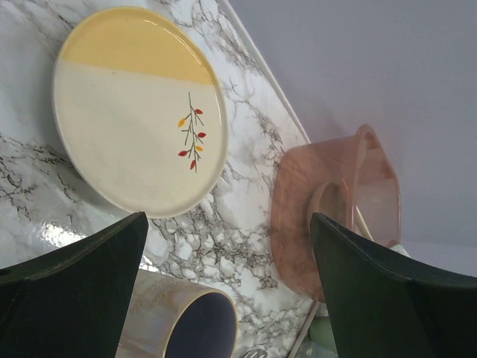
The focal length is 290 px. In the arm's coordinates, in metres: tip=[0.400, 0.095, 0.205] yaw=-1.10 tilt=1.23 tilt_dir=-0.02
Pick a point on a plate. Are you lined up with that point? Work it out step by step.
Plate: pixel (139, 107)
Spot straight below the gripper: (66, 217)
Error right in the image: about 0.046 m
Error up in the image: about 0.107 m
Image right, in the arm's axes = (cos(yaw), sin(yaw)) = (cos(-1.10), sin(-1.10)) = (0.454, -0.891)
Image up, in the arm's axes = (-sin(yaw), cos(yaw)) = (0.891, 0.454)
Move = error right * image right + error up * image up = 0.046 * (0.454, -0.891) + 0.107 * (0.891, 0.454) = (0.116, 0.008) m
Goal = tip + move = (0.400, 0.095) + (0.116, 0.008) = (0.516, 0.103) m
Distance to move = sqrt(0.116^2 + 0.008^2) = 0.116 m
Lined up (within 0.02 m)? 0.116 >= 0.02, so no
